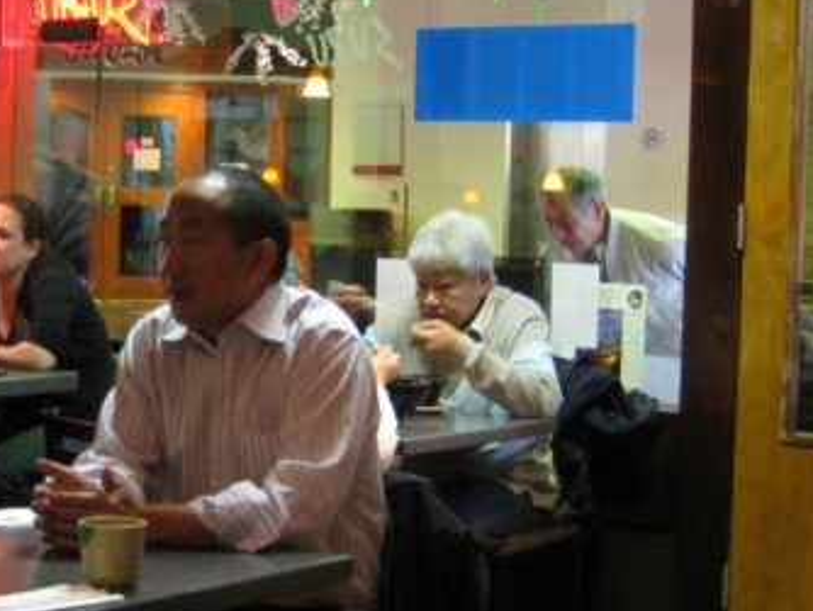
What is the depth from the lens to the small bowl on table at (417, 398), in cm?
515.6
